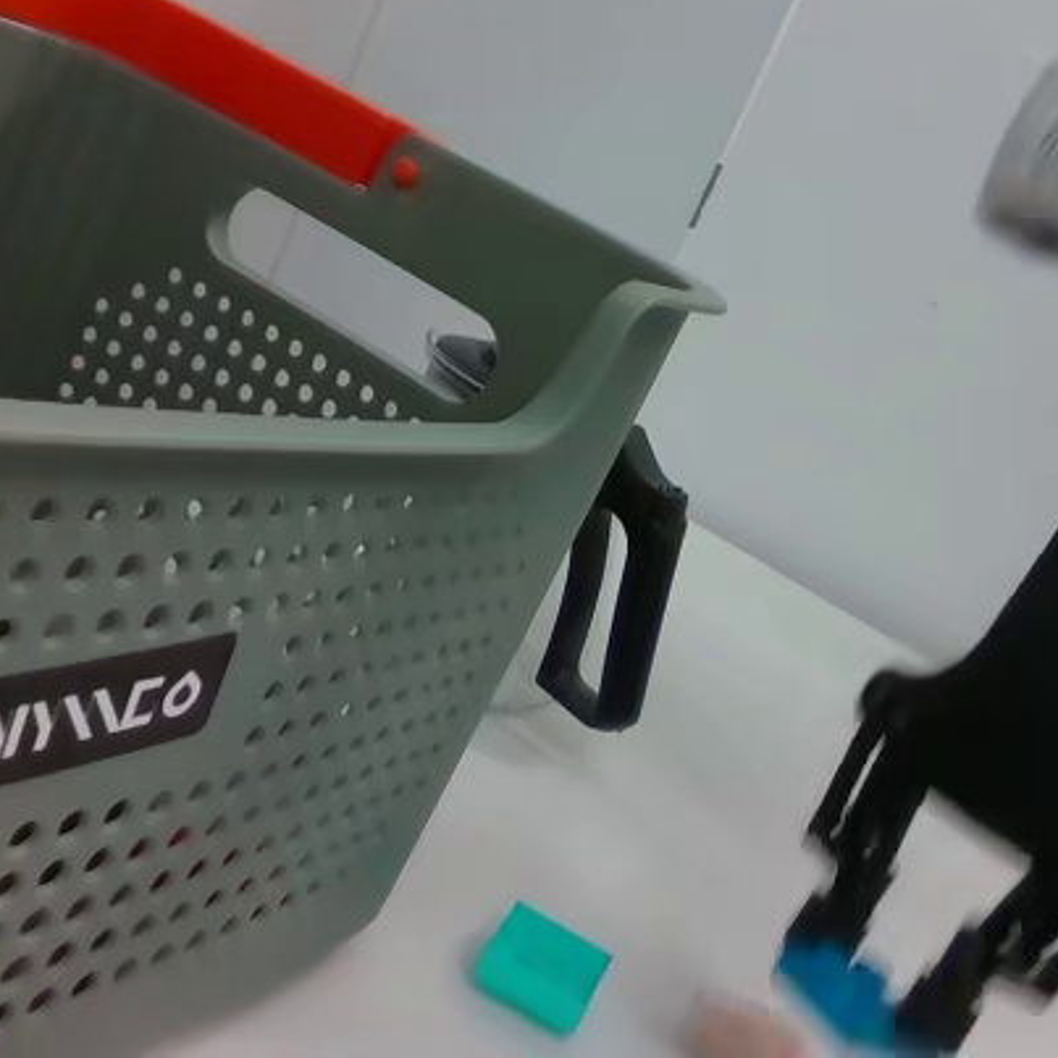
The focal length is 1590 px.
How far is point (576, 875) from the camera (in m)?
0.514
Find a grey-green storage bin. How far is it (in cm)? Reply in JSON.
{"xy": [132, 665], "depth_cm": 26.9}
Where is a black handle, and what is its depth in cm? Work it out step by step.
Position in the image: (649, 507)
Edge pixels: (582, 720), (650, 448)
Size in the image = sqrt((650 - 582)^2 + (720 - 448)^2) = 280 px
Physical size: about 10.1 cm
Distance from the camera = focal length * physical size / size in the image = 1590 * 10.1 / 280 = 57.4 cm
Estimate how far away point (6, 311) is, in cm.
50.2
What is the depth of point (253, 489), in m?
0.270
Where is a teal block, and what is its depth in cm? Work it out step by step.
Position in the image: (539, 967)
Edge pixels: (491, 940), (591, 998)
Size in the image = sqrt((591 - 491)^2 + (998 - 940)^2) = 116 px
Physical size: about 3.1 cm
Distance from the camera = focal length * physical size / size in the image = 1590 * 3.1 / 116 = 42.5 cm
